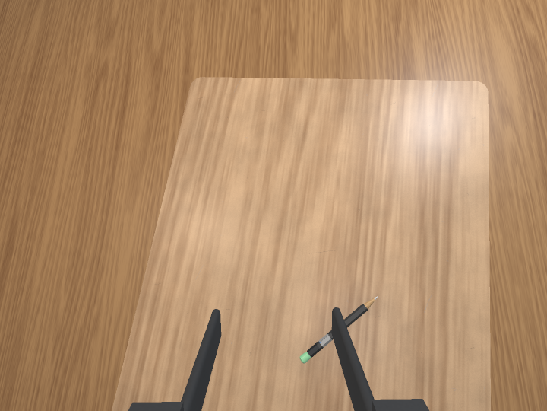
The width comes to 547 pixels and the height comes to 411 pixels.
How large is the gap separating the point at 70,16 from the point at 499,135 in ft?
1.909

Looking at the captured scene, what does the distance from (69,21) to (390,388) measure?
616 millimetres

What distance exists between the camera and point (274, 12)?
476 millimetres

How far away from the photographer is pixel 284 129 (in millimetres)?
423

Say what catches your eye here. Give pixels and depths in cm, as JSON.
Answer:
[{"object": "pencil", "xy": [328, 336], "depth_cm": 34.3}]

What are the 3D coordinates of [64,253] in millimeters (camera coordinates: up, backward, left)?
(-55, -428, 238)

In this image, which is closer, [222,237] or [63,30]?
[222,237]

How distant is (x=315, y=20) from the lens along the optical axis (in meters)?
0.460

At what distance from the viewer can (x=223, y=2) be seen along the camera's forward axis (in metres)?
0.497

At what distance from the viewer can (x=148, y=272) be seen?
402mm

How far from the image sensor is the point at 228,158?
425 millimetres

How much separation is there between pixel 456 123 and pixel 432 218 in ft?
0.345

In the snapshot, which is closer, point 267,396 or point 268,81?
point 267,396

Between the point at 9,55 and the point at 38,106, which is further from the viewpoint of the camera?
the point at 9,55

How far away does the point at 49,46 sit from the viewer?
0.534m

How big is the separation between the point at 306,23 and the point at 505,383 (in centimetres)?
42.7

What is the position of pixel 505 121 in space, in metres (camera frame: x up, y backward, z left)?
(0.085, -0.379, -0.234)

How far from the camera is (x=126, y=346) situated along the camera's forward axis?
38.2 centimetres
